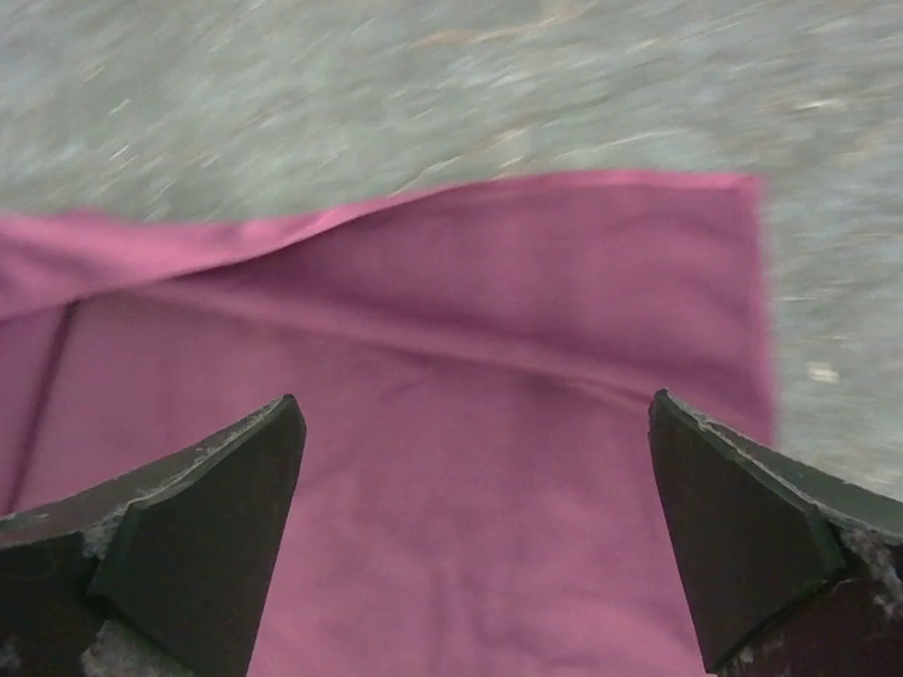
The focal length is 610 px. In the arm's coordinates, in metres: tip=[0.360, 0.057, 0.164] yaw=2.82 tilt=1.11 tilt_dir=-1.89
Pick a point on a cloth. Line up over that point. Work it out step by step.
Cloth: at (473, 318)
Where the gripper would land: (477, 444)
Error right in the image ≈ -0.003 m
Error up in the image ≈ 0.065 m
Image right, in the arm's axes = (cos(yaw), sin(yaw)) = (cos(2.82), sin(2.82)) = (-0.949, 0.316)
Image up, in the arm's axes = (-sin(yaw), cos(yaw)) = (-0.316, -0.949)
Move = error right × image right + error up × image up = -0.003 × (-0.949, 0.316) + 0.065 × (-0.316, -0.949) = (-0.018, -0.063) m
Goal = tip + move = (0.360, 0.057) + (-0.018, -0.063) = (0.342, -0.006) m
Length of the move = √((-0.018)² + (-0.063)²) = 0.066 m
Lined up already (within 0.02 m)? 0.066 ≥ 0.02, so no
